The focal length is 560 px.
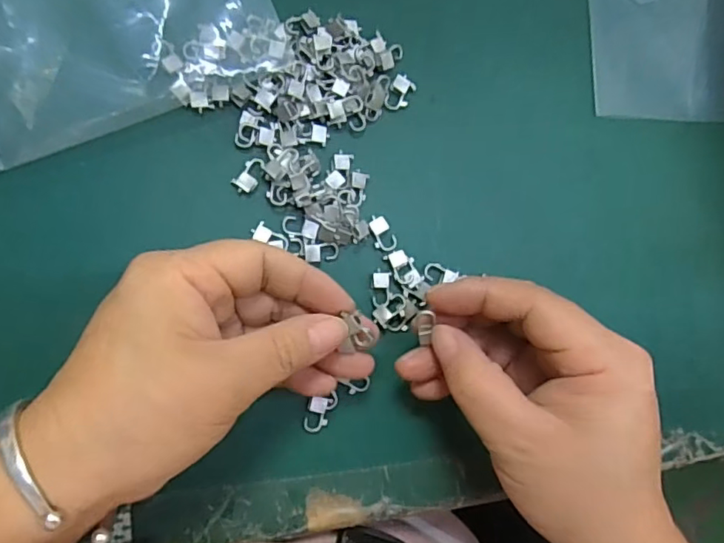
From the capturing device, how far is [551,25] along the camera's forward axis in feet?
0.94

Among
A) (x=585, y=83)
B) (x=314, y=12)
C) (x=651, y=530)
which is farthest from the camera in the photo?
(x=585, y=83)

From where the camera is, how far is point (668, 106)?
11.41 inches

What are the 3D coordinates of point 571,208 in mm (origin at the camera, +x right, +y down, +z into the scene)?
(106, -32, 282)

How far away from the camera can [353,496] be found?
25.7cm

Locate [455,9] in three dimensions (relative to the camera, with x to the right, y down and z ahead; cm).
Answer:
(4.7, -13.2, 28.1)

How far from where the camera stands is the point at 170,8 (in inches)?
9.00

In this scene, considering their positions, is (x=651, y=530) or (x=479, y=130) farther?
(x=479, y=130)

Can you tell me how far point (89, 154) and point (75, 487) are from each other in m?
0.14

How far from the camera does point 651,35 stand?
0.29 m

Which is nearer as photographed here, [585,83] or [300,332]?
[300,332]

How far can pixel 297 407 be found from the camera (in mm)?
253

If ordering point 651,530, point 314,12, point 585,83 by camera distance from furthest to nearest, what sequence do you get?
1. point 585,83
2. point 314,12
3. point 651,530

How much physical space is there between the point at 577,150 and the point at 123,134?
0.22 m

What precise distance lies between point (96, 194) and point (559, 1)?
247 millimetres

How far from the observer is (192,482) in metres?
0.25

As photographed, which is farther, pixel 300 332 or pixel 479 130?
pixel 479 130

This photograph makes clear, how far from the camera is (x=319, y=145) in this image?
10.25 inches

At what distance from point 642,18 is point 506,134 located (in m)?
0.10

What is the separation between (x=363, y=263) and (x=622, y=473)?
13.5 centimetres

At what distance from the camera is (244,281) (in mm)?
204

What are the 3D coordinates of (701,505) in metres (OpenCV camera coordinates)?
(0.680, 0.469, 1.116)
